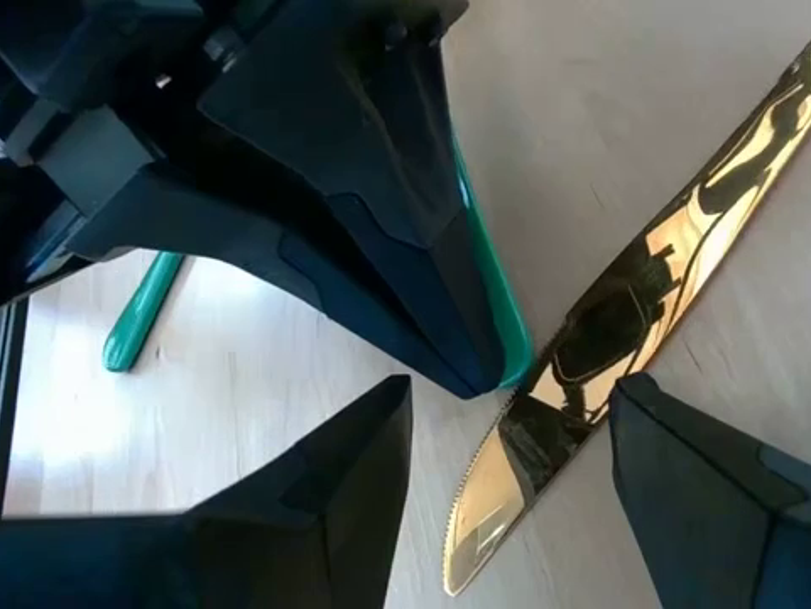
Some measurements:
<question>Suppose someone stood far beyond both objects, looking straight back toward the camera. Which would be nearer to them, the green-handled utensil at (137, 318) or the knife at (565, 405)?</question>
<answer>The green-handled utensil.</answer>
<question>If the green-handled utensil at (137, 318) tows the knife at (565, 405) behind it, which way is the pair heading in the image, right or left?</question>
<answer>Left.</answer>
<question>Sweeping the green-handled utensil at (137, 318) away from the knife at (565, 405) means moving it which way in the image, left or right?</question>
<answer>Left.</answer>
